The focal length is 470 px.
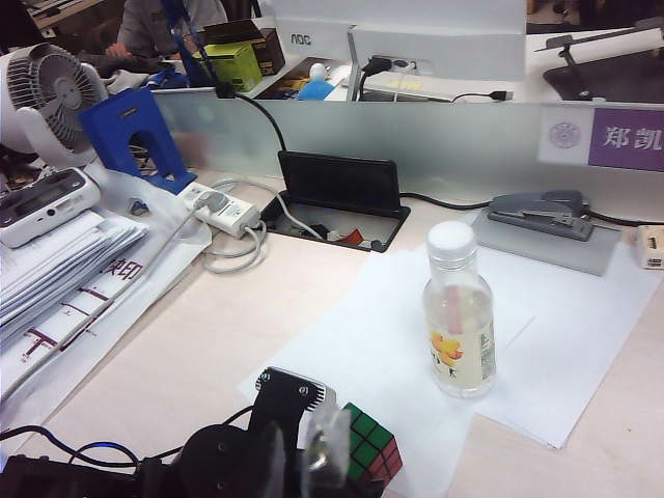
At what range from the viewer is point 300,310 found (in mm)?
648

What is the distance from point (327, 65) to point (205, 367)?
861 millimetres

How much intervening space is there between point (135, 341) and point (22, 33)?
3.497ft

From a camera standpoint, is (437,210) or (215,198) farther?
(215,198)

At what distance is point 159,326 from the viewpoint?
0.687 meters

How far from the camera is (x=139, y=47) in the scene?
220.4 centimetres

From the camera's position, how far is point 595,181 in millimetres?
618

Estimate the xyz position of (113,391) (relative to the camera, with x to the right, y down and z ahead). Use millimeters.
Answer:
(-290, 186, 613)

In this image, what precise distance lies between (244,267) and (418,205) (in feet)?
0.973

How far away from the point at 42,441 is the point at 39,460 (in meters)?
0.373

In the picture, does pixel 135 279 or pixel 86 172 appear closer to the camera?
pixel 135 279

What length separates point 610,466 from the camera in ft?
1.378

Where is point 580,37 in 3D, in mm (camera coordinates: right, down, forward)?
(447, -387, 873)

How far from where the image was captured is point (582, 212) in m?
0.633

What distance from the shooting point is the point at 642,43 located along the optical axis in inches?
32.44

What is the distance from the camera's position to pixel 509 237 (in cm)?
66.2

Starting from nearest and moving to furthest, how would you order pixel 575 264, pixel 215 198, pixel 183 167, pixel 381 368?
pixel 381 368
pixel 575 264
pixel 215 198
pixel 183 167

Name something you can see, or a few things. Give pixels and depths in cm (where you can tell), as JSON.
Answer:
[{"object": "stapler", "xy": [541, 213], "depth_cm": 64.2}, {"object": "fan", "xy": [46, 89], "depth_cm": 92.9}, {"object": "cube", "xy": [370, 443], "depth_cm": 42.3}, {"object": "blue bookend", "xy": [131, 134], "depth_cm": 90.3}, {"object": "black box", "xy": [339, 186], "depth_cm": 79.7}, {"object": "clear plastic bottle", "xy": [458, 311]}]
